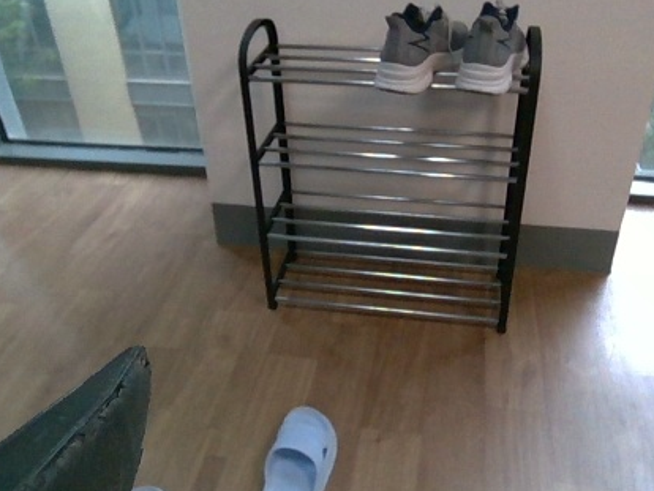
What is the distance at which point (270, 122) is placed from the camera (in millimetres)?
1295

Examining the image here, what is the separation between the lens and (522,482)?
0.905 meters

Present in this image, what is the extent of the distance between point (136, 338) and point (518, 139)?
2.603ft

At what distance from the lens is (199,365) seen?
1140 mm

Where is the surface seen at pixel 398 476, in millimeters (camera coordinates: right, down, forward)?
(106, 338, 924)

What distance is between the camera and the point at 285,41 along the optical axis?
1154mm

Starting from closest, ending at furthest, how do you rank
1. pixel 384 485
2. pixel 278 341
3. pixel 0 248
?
pixel 384 485, pixel 278 341, pixel 0 248

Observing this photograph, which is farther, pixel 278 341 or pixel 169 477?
pixel 278 341

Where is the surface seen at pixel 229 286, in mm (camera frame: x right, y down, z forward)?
(-202, 86, 1338)

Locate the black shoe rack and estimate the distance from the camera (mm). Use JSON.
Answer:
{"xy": [258, 191], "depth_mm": 1253}

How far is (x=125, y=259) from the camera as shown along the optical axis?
1448 mm

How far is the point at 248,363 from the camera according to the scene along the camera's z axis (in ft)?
3.724

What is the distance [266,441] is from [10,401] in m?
0.468

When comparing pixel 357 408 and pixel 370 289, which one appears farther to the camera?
pixel 370 289

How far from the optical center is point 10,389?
114.4 cm

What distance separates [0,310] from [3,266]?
0.556 feet

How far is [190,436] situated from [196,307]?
12.77 inches

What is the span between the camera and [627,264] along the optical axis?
1.324 m
